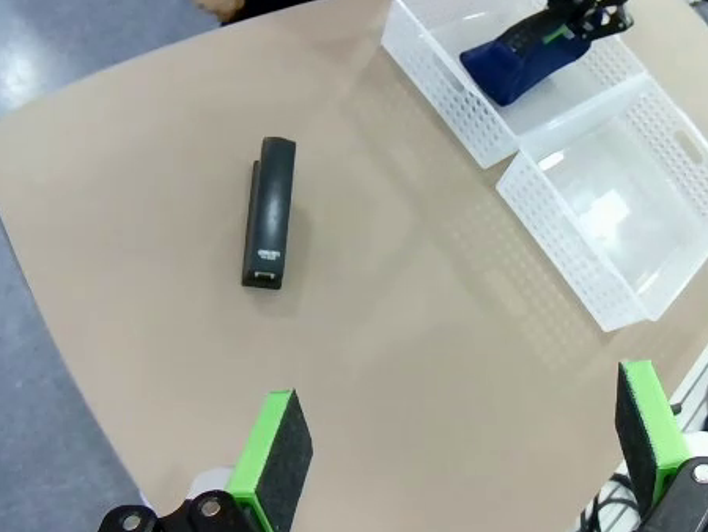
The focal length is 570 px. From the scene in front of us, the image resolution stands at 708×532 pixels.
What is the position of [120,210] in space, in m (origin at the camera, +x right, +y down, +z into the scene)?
(-0.198, -0.045, 0.455)

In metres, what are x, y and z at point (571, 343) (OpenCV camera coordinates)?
(0.212, 0.078, 0.529)

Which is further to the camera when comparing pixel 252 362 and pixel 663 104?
pixel 663 104

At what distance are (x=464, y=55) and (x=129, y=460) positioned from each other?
50.4cm

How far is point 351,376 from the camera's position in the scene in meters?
0.458

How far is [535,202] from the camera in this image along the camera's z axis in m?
0.534

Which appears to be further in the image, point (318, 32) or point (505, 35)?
point (318, 32)

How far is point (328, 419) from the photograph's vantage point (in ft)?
1.439

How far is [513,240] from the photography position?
1.830ft

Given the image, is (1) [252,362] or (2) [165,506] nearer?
(2) [165,506]

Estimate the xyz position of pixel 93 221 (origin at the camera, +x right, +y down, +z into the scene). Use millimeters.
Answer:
(-219, -35, 444)

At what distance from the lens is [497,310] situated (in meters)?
0.521

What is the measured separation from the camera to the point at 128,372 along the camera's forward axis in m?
0.410

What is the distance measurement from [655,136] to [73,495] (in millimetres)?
1303

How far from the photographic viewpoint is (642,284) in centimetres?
58.4

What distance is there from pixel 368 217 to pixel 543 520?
0.316 m

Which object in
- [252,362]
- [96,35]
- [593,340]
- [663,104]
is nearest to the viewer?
[252,362]

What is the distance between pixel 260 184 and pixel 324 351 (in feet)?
0.469

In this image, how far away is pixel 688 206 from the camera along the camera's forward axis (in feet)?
2.172

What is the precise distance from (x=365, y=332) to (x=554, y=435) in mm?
199

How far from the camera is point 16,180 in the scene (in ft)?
1.429

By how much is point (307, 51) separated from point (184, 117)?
15.8 cm

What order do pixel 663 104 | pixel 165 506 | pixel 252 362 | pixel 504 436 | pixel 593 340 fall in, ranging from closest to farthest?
pixel 165 506 < pixel 252 362 < pixel 504 436 < pixel 593 340 < pixel 663 104
